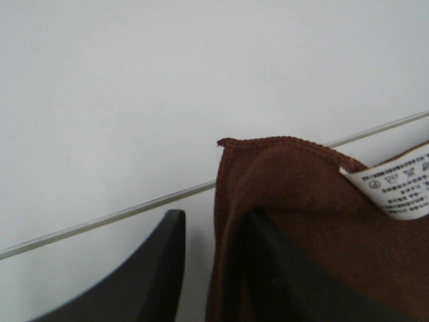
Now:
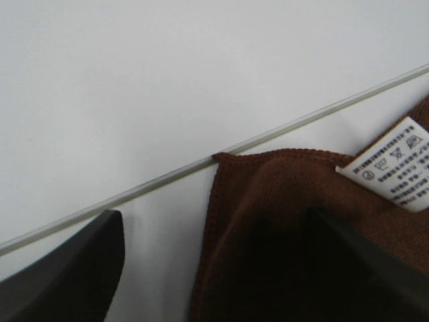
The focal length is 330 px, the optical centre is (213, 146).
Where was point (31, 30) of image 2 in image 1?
[70, 75]
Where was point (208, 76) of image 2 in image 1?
[206, 123]
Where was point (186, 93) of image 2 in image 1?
[188, 134]
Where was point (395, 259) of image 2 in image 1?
on the gripper
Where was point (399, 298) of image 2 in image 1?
on the gripper
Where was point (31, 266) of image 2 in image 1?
on the gripper
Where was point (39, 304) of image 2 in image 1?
on the gripper
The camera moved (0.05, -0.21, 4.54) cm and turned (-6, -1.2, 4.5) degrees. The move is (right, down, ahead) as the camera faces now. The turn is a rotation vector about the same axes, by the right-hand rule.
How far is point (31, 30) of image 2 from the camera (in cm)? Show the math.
Match in image 1: (70, 75)
Lens distortion: small
Without the rotation = (70, 75) rotated by (6, 1.2, -4.5) degrees = (68, 50)
Parallax in x = 68 - 31 = 37 px
Pixels from centre = 68 - 213 = -145 px
Depth = (focal length * move right - pixels from centre * move ahead) / parallax = (330 * 0.05 - (-145) * 4.54) / 37 = (16.5 - (-658.3)) / 37 = 674.8 / 37 = 18.2 cm
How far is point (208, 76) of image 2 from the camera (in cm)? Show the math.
Match in image 1: (206, 123)
Lens distortion: small
Without the rotation = (206, 123) rotated by (6, 1.2, -4.5) degrees = (210, 88)
Parallax in y = 88 - 76 = 12 px
Pixels from centre = 88 - 146 = -58 px
Depth = (focal length * move down - pixels from centre * move ahead) / parallax = (330 * (-0.21) - (-58) * 4.54) / 12 = (-69.3 - (-263.32)) / 12 = 194.02 / 12 = 16.2 cm
